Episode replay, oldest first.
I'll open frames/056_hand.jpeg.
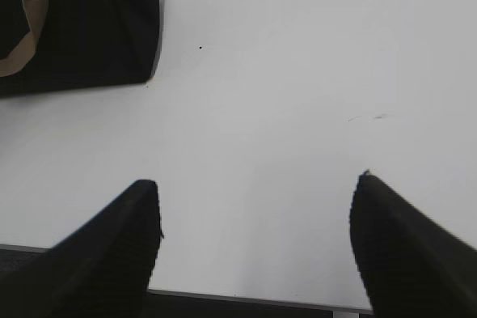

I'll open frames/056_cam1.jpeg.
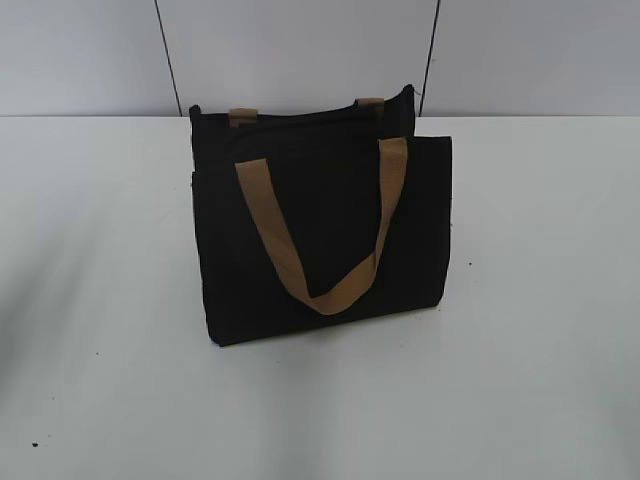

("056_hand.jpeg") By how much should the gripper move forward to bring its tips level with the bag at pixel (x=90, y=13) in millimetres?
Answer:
292 millimetres.
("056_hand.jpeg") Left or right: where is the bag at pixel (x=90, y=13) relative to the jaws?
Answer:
Left.
